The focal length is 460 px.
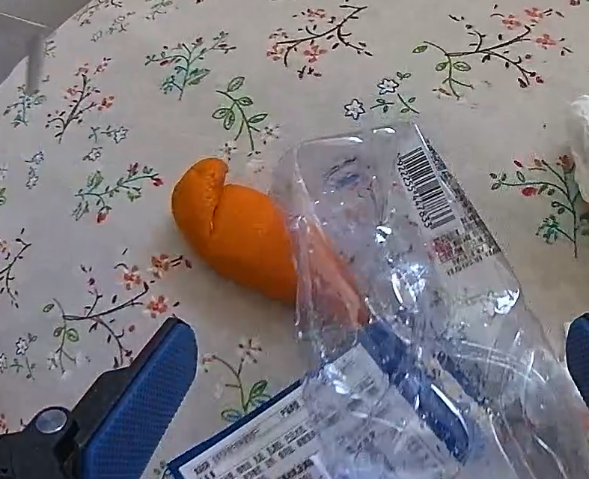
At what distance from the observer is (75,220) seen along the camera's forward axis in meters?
0.22

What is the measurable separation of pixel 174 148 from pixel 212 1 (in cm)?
10.6

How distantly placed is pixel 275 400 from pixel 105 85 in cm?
20.6

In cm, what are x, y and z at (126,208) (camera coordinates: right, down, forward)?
(-8.1, -1.3, 21.2)

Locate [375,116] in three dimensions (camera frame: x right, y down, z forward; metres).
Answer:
(0.034, -0.053, 0.192)

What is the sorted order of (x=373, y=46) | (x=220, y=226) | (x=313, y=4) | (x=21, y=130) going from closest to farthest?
(x=220, y=226) → (x=373, y=46) → (x=313, y=4) → (x=21, y=130)

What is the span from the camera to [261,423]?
0.14 meters

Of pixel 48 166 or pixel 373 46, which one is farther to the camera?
pixel 48 166

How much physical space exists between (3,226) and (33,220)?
27 millimetres

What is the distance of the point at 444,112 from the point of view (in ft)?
0.60

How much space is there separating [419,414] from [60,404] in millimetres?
158

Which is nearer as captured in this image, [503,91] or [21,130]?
[503,91]

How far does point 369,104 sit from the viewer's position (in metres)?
0.20

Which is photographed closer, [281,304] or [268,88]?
[281,304]

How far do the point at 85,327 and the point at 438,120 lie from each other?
0.18 metres

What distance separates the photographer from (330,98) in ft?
0.66

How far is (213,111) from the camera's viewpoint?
21.8 centimetres

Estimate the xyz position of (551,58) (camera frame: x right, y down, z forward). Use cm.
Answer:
(11.9, -8.4, 18.0)

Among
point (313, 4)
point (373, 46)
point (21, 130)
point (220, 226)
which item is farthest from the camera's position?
point (21, 130)

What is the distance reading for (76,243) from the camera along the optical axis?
212 millimetres

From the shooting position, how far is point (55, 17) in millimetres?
413

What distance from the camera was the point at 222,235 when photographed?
169 millimetres

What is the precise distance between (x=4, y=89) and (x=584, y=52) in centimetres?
37.7
